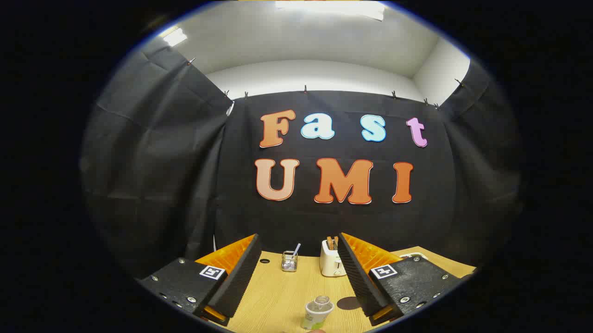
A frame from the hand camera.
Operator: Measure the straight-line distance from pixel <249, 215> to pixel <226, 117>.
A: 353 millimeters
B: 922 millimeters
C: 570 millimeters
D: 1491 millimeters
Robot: B: 922 millimeters
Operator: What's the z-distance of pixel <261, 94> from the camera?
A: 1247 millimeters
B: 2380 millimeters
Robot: A: 1247 millimeters
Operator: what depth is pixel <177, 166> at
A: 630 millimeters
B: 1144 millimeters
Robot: A: 630 millimeters
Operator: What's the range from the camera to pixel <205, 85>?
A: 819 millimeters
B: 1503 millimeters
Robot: A: 819 millimeters
